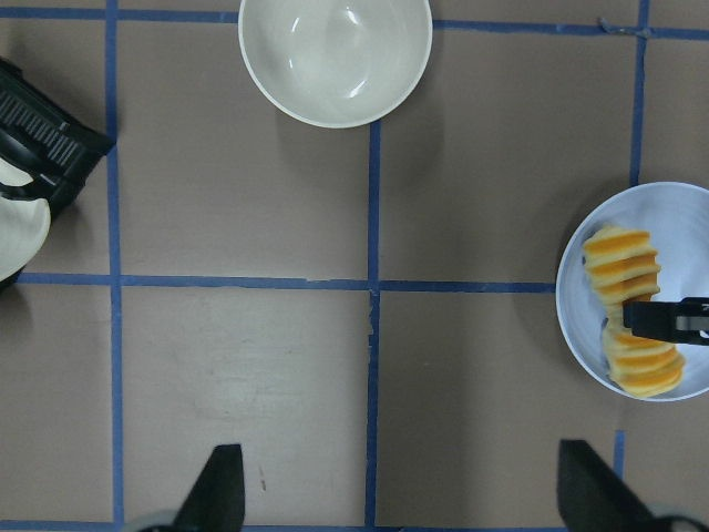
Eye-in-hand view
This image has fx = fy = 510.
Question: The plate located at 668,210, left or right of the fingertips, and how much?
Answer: 276 mm to the right

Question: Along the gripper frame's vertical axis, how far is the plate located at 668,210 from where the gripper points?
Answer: 75 mm up

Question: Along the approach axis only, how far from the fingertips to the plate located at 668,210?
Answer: 333 mm

